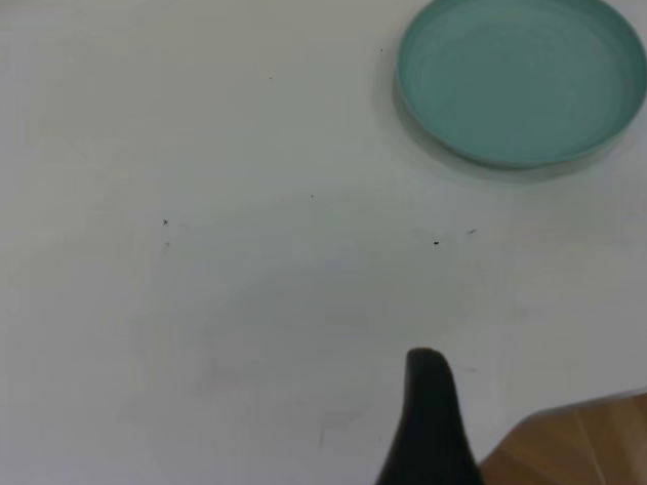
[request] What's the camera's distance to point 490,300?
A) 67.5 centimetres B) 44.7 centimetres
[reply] B
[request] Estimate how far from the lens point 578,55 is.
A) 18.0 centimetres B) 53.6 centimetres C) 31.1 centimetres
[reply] B
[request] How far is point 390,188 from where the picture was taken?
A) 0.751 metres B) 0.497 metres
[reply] B
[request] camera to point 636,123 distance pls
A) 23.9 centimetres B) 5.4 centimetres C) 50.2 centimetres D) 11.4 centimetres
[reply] C
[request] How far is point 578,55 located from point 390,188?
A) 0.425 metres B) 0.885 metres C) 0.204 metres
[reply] C
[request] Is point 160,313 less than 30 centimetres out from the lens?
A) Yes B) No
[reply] B
